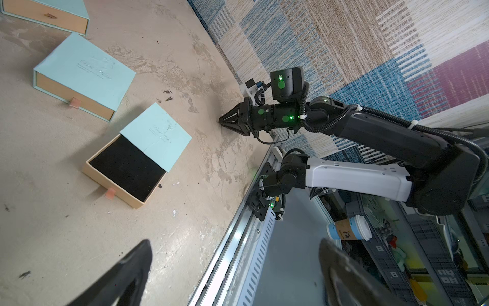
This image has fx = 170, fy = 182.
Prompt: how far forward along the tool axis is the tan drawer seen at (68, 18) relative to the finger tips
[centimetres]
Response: Estimated 26.2 centimetres.

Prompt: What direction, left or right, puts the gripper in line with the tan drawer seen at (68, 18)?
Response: Looks like left.

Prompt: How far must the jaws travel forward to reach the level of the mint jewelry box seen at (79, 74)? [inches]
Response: I'd say 7.6 inches.

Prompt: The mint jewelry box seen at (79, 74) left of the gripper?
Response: yes

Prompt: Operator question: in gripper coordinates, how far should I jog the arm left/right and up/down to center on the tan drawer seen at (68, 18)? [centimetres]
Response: Move 26.3 centimetres left and 13.8 centimetres up.

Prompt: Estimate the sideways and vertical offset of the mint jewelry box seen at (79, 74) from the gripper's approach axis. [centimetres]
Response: Shift 22.0 centimetres left and 6.6 centimetres up.

